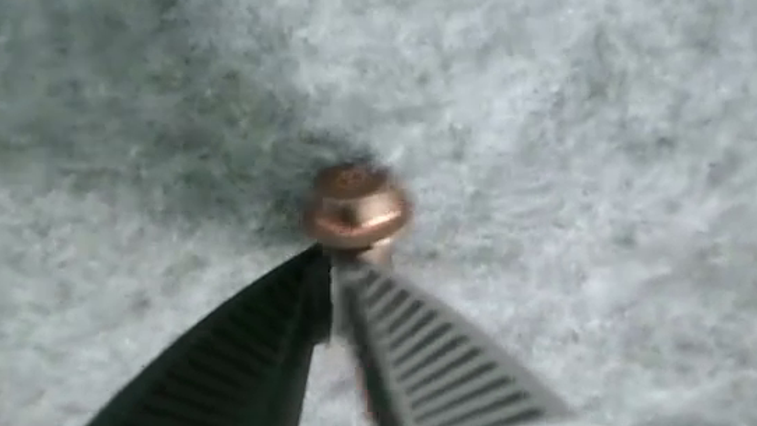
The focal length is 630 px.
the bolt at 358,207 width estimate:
1.9 centimeters.
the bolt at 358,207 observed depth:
10.9 centimeters.
